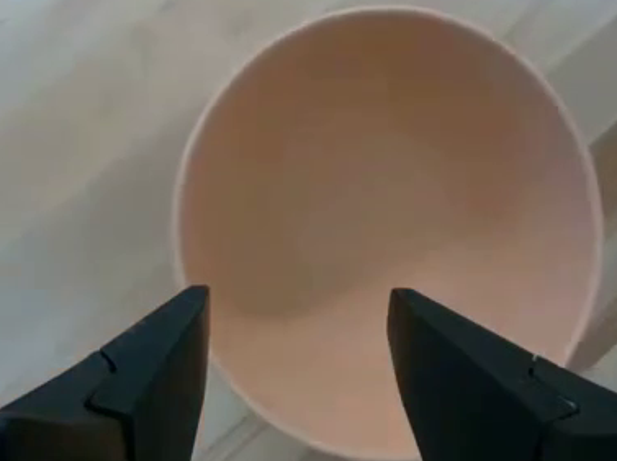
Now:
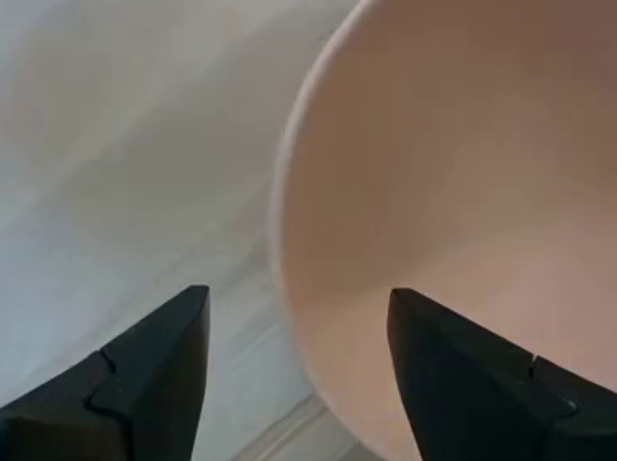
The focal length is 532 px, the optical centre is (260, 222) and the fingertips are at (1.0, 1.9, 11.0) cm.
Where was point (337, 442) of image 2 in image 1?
[284, 454]
